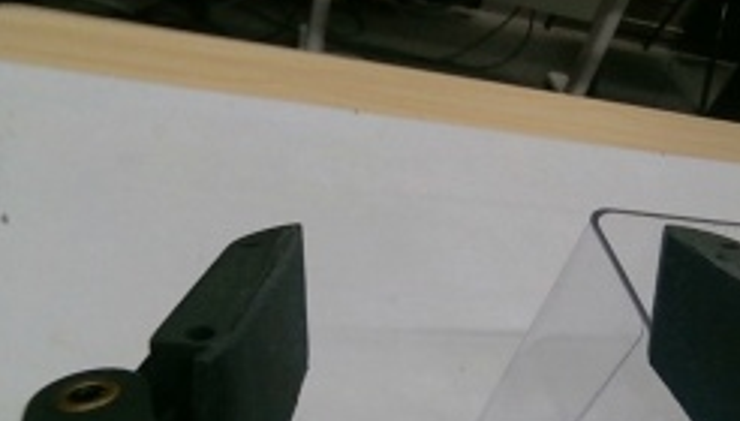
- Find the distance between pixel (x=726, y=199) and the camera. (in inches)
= 15
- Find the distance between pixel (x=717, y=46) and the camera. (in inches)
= 84
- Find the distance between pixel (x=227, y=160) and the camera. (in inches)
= 12
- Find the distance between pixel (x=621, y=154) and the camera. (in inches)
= 16
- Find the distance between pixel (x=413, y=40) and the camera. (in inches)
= 75
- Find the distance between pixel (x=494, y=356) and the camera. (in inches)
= 10
